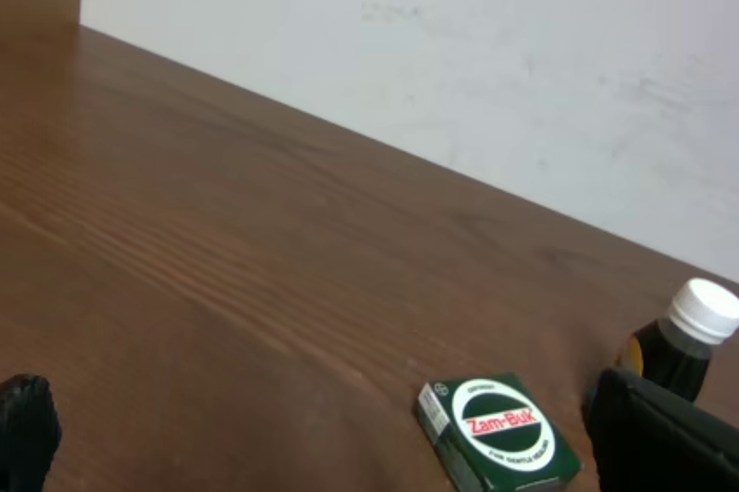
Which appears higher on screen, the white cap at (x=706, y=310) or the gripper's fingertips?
The white cap at (x=706, y=310)
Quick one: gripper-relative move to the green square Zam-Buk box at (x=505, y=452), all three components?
Right 9.7cm, down 16.3cm, forward 12.6cm
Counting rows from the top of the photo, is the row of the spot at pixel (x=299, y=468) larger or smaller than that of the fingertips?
Larger
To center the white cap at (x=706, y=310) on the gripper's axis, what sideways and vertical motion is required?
Right 20.0cm, down 10.1cm
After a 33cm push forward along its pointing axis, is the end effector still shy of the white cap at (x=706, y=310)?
No
